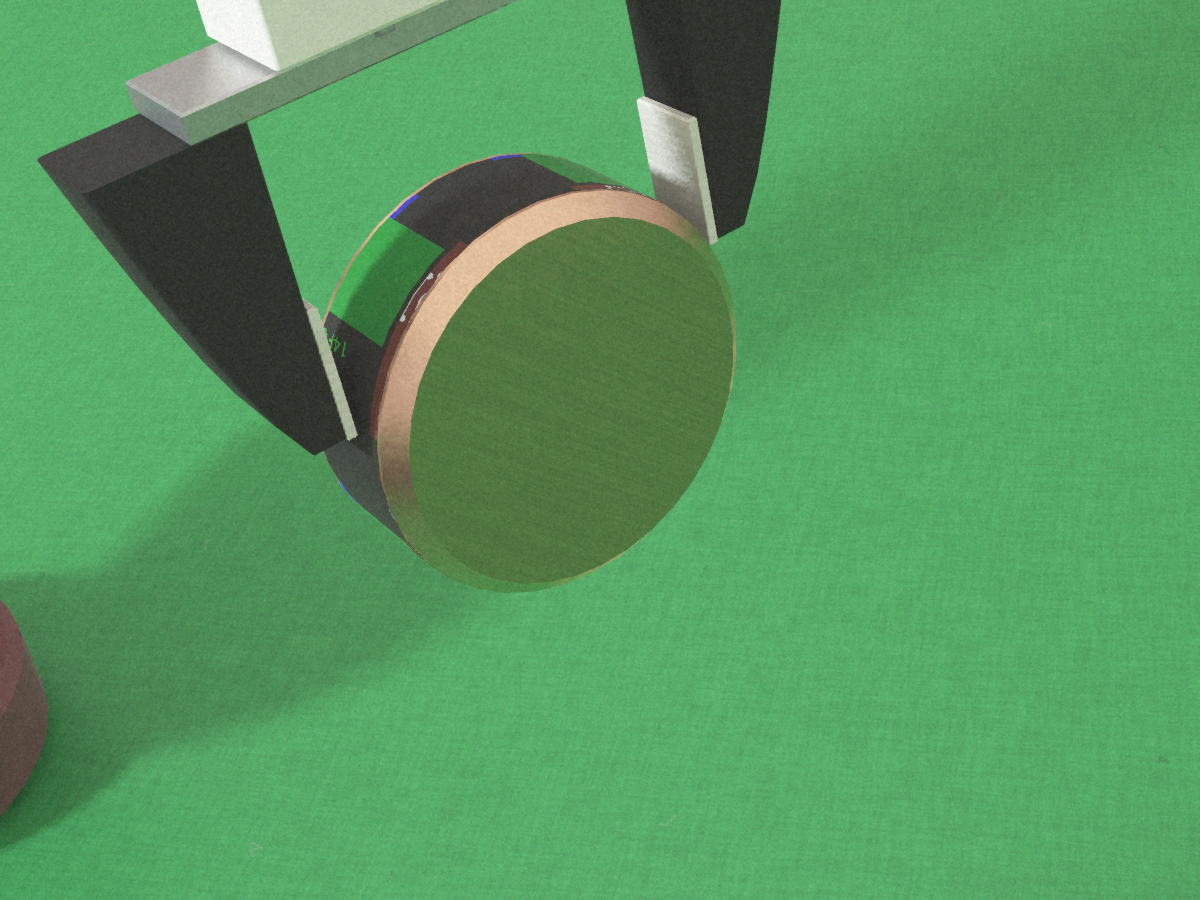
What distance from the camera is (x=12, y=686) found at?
59.6 cm

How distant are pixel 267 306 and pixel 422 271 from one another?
0.107 ft

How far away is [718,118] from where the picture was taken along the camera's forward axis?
14.80 inches

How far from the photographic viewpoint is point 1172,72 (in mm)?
881

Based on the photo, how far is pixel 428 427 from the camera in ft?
1.159

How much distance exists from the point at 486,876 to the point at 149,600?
18.9 cm

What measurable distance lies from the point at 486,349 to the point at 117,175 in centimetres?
7.8

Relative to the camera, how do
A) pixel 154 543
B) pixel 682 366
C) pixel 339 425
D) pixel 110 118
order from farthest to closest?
pixel 110 118, pixel 154 543, pixel 682 366, pixel 339 425

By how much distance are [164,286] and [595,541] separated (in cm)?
11.1

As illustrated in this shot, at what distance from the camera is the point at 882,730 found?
57.4 centimetres

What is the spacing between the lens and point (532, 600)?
0.644 metres

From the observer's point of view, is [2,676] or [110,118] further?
[110,118]

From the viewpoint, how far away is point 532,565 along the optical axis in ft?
1.254

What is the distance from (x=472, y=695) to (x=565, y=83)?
1.432 feet

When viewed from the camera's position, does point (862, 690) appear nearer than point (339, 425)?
No

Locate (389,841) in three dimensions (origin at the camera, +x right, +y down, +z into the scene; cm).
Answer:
(-6.3, 11.6, 56.5)

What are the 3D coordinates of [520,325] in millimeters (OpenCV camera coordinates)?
(-15, -23, 357)

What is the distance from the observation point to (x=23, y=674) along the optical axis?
1.983 ft

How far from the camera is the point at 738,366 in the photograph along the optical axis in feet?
2.421

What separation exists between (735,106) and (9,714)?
13.20 inches

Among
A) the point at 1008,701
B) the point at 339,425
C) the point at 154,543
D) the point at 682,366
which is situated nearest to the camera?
the point at 339,425

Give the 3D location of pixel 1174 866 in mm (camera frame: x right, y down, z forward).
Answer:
(157, 114, 519)
